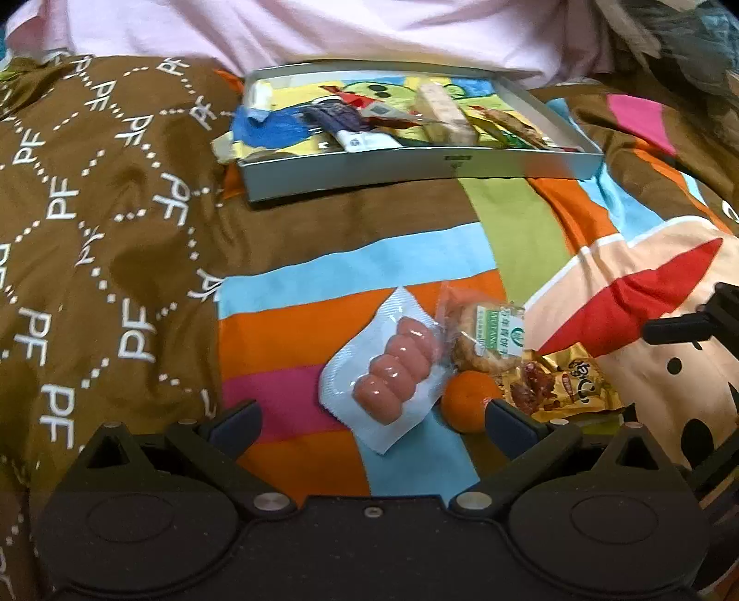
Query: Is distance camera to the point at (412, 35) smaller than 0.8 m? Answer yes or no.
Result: yes
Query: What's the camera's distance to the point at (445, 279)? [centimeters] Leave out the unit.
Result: 23.3
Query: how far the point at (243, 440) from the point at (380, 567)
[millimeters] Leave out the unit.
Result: 89
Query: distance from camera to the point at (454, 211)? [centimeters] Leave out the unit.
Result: 25.6
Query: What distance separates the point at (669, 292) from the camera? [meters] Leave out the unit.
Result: 0.225
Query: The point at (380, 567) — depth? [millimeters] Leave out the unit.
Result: 43
